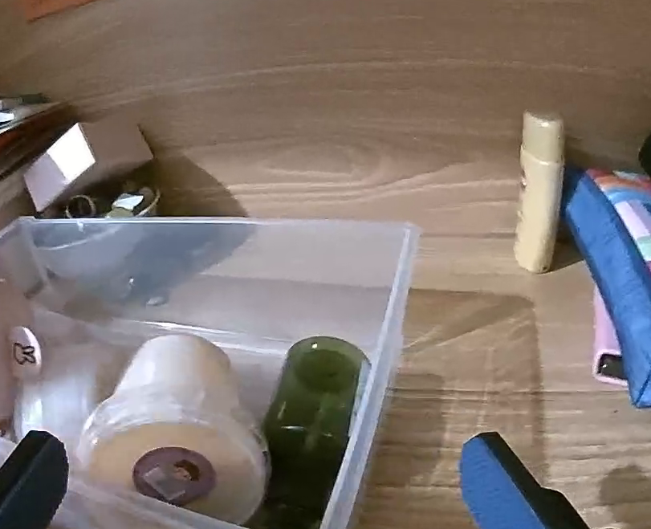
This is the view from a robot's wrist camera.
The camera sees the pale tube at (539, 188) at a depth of 28.1 cm.
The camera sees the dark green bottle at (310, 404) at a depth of 18.3 cm.
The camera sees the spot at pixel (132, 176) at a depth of 35.8 cm.
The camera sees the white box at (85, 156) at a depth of 30.0 cm.
